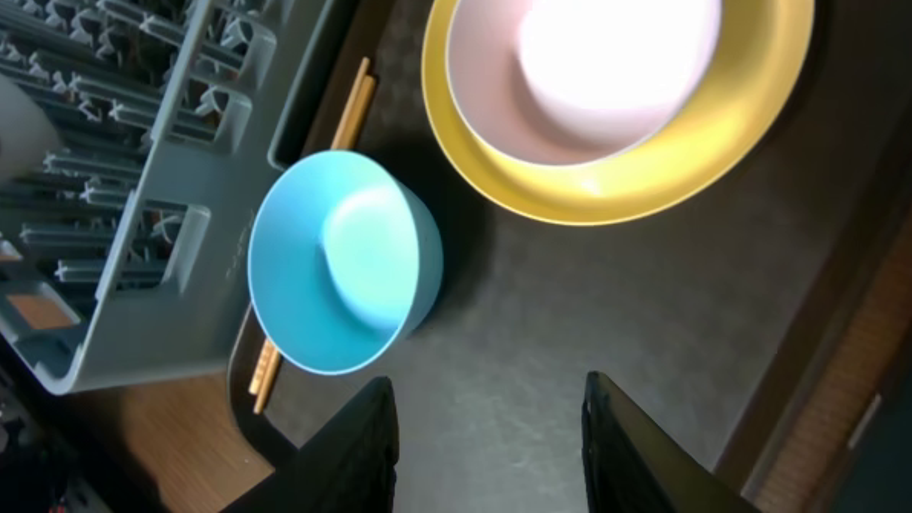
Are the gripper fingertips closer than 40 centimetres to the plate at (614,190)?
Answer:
yes
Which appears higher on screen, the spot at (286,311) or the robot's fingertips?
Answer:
the spot at (286,311)
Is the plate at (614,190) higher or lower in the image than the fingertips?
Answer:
higher
